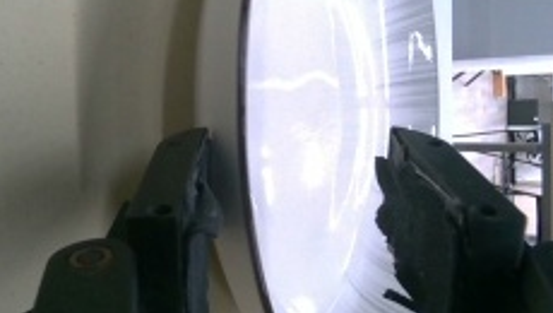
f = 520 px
Input: Can you tell me which is farther away, the surface at (x=472, y=198) or the plate at (x=335, y=95)?
Output: the plate at (x=335, y=95)
Input: Can you tell me which is farther away, the surface at (x=537, y=258) or the surface at (x=364, y=249)?
Output: the surface at (x=364, y=249)
Input: Can you tell me which is farther away, the surface at (x=22, y=239) or the surface at (x=289, y=176)?
Output: the surface at (x=289, y=176)
Input: the camera and the surface at (x=429, y=261) less than 110 mm apart? Write 1 for yes and 0 for no.
Output: 1
Input: Check whether the distance from the camera to the surface at (x=506, y=290) exceeds 60 mm. Write 1 for yes and 0 for no.
Output: 1
Input: What is the Euclidean distance between the surface at (x=22, y=239) and the plate at (x=335, y=95)?
Output: ~136 mm
Input: If I drew a straight line from the surface at (x=429, y=261) to the surface at (x=537, y=258), how long would it be?
Output: ~16 mm
